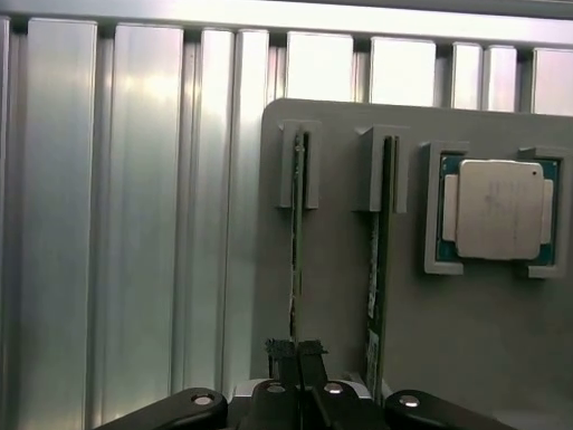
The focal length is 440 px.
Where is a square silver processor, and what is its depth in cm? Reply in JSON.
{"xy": [499, 192], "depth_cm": 18.9}
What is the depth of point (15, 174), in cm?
20.2
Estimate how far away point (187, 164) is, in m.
0.208
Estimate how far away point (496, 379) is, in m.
0.205
